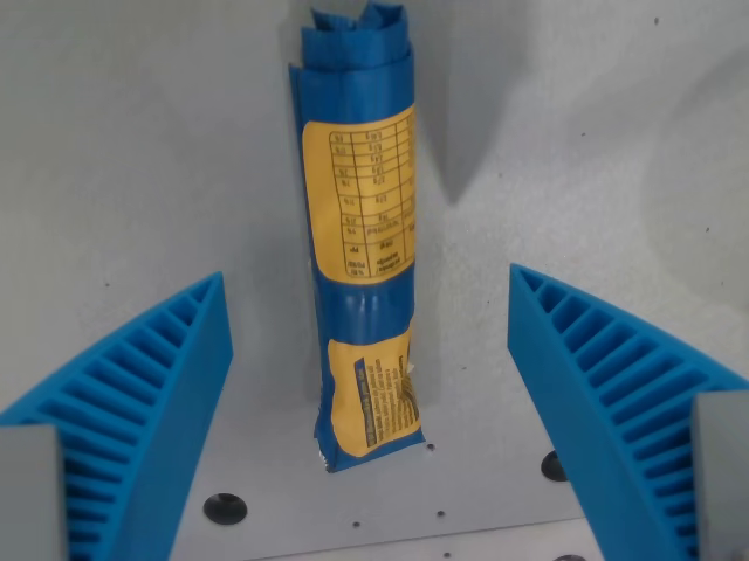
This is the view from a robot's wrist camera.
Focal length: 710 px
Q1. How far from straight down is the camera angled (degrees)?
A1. 28°.

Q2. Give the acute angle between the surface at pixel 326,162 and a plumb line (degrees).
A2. 60°.

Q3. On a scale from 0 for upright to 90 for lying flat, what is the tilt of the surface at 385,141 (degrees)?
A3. 72°.

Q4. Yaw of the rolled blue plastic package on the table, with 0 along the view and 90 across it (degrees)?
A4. 1°.

